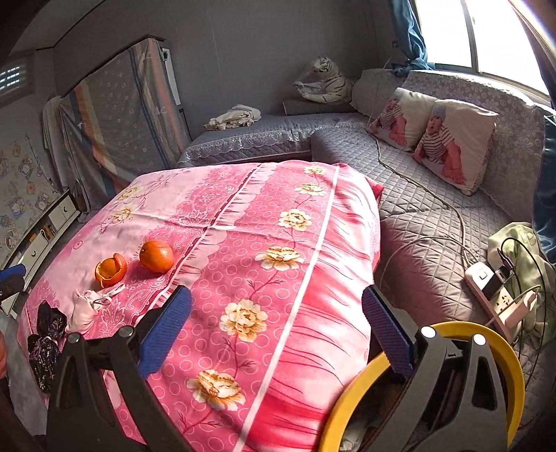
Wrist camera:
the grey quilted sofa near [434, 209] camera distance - 52 centimetres
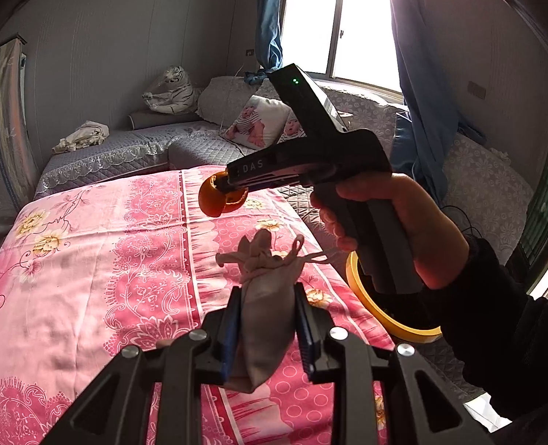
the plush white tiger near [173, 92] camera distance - 177 centimetres
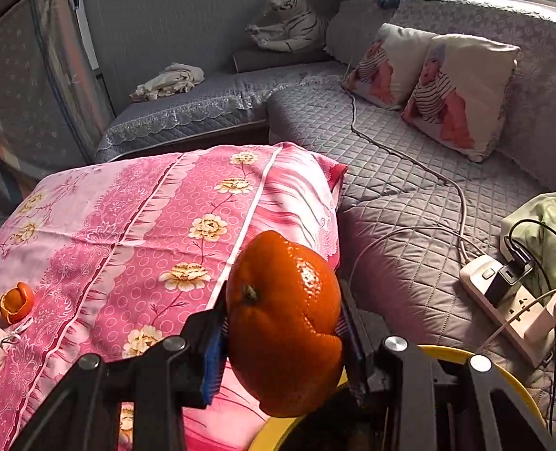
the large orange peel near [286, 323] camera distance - 8 centimetres
